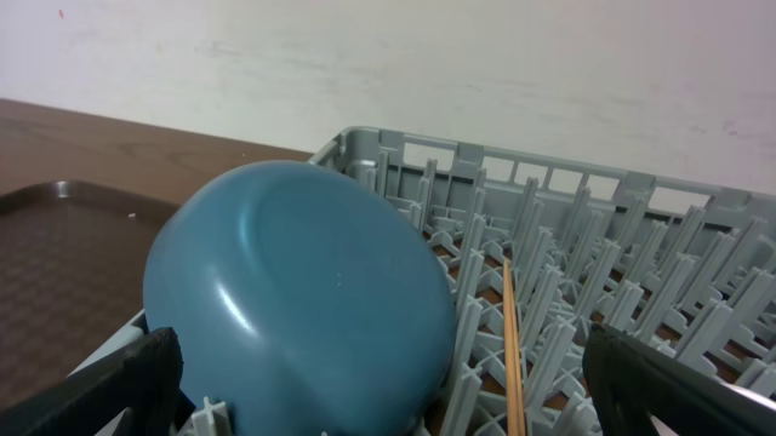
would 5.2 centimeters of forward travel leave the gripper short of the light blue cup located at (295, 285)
Yes
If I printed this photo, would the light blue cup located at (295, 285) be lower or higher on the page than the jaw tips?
In the photo, the light blue cup located at (295, 285) appears higher than the jaw tips.
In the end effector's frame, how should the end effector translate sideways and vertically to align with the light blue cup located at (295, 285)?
Go 4.4 centimeters to the left and 4.0 centimeters down.
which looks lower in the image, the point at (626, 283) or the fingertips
The fingertips are lower in the image.
